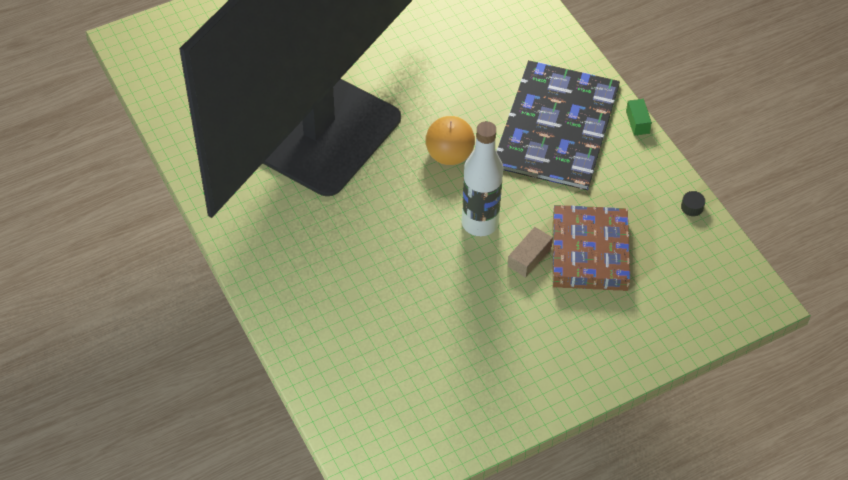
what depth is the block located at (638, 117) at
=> That's 2.58 m.
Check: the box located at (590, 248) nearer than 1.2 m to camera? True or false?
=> false
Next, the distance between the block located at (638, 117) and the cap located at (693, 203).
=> They're about 0.19 m apart.
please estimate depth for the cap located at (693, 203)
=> I'd say 2.49 m.
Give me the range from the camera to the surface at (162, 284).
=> I'd estimate 3.43 m.
